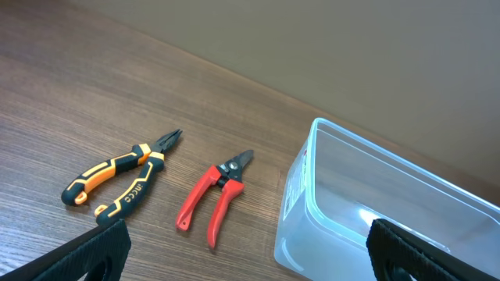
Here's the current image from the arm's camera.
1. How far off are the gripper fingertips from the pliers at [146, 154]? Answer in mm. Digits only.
228
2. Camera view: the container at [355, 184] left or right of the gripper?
right
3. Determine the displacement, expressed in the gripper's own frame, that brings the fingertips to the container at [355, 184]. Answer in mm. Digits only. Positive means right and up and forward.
(154, -149, 235)
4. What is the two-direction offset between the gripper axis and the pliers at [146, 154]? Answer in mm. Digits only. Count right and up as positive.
(-119, -70)
